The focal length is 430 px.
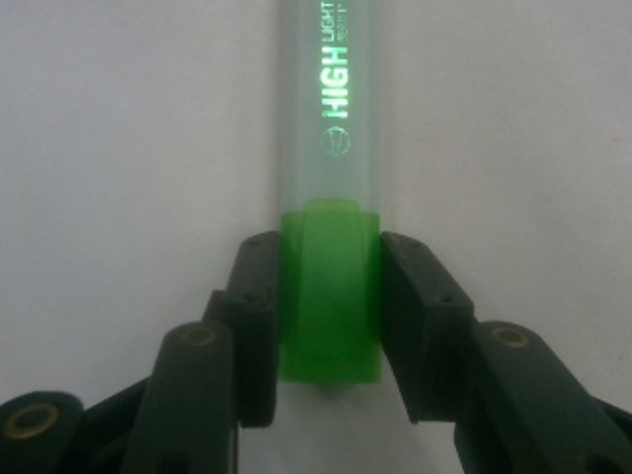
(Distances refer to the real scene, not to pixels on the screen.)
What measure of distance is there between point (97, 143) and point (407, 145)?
3.36 inches

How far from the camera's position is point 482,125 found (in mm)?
123

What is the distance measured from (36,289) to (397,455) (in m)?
0.102

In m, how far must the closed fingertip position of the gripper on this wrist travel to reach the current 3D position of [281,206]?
0.021

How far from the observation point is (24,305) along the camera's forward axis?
10.6 centimetres

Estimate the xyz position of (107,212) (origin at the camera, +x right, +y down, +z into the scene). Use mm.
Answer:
(-56, -7, 112)

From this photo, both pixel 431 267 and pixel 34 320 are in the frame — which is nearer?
pixel 431 267

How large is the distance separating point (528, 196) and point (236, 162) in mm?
80

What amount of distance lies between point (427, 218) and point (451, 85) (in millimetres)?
39

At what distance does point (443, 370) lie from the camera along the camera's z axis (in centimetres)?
7.2

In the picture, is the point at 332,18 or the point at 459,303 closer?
the point at 459,303

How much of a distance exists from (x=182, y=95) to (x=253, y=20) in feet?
0.100

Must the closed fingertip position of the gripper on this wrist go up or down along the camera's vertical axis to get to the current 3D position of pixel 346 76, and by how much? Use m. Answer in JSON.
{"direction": "up", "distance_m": 0.045}

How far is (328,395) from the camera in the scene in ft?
0.357

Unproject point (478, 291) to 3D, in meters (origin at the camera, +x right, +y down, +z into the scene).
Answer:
(0.043, 0.014, 0.116)

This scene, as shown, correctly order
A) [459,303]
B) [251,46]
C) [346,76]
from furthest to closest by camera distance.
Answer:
[251,46] > [346,76] > [459,303]

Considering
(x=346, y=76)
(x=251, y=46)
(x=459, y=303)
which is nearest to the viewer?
(x=459, y=303)

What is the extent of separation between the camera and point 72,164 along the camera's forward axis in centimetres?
11.3

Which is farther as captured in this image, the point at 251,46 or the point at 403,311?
the point at 251,46

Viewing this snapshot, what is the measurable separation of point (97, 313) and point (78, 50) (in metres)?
0.074

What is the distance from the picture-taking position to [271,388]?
72 mm

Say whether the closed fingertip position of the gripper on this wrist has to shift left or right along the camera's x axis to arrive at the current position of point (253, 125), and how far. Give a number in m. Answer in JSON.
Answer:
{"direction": "left", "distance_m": 0.020}

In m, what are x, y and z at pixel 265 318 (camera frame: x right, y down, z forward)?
(-0.008, 0.013, 0.068)

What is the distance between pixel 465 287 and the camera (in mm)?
115

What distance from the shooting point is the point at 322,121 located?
9.5 centimetres

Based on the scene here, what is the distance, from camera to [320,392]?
0.357ft

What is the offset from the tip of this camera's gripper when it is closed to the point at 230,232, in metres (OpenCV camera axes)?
(-0.025, -0.010, 0.000)
